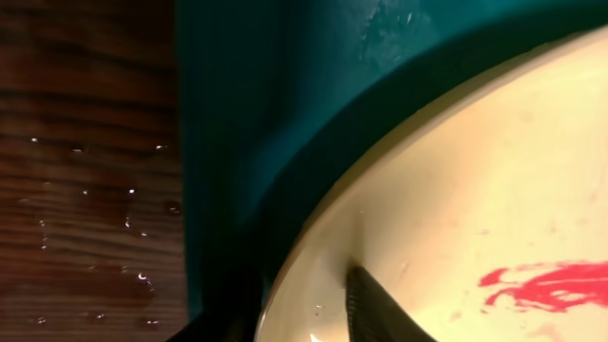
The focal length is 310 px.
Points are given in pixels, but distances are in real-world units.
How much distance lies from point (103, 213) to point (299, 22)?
0.071 m

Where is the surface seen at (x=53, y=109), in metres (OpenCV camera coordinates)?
(-0.057, -0.014, 0.069)

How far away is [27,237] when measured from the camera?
8.6 cm

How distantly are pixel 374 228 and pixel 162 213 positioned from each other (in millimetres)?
59

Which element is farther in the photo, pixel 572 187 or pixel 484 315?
pixel 484 315

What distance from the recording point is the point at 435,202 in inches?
3.35

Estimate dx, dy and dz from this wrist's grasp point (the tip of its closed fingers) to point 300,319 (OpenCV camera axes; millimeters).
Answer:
(-1, 15, 6)

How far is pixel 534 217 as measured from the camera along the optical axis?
0.090 metres

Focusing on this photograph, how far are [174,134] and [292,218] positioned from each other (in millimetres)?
38

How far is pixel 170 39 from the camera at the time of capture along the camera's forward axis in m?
0.063

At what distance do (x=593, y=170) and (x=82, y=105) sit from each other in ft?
0.432

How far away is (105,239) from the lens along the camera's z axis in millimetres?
88

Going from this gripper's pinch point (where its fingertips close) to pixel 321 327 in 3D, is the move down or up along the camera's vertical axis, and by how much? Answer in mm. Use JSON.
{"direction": "down", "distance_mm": 19}

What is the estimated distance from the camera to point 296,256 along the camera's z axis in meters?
0.089

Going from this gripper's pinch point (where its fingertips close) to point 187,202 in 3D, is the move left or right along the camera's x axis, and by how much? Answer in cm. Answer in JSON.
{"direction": "left", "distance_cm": 3.1}

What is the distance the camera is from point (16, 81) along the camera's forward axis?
6.5cm

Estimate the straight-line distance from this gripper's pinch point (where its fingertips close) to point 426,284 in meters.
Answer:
0.040

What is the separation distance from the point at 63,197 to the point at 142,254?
0.085 ft

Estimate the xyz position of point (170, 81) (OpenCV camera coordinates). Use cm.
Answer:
(-3.0, -2.0, 6.8)

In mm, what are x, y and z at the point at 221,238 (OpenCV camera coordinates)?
(-24, 19, 89)

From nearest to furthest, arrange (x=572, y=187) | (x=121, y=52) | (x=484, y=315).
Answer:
(x=121, y=52)
(x=572, y=187)
(x=484, y=315)

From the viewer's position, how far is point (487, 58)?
7.1 centimetres

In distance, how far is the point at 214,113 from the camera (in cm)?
7.1

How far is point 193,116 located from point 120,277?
0.200 feet

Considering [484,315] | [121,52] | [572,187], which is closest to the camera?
[121,52]

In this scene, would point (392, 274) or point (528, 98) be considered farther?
point (392, 274)

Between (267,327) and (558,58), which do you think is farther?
(267,327)
